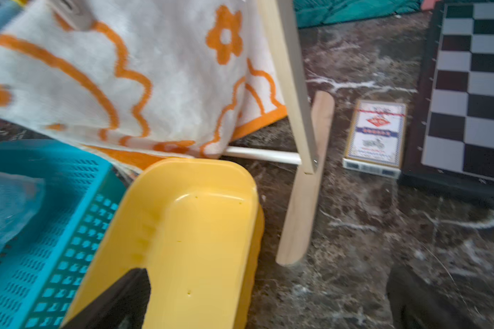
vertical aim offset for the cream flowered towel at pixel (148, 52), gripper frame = 2.5 inches up
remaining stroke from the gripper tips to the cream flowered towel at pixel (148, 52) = 4.9 inches
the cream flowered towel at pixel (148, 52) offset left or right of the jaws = 3.5 inches left
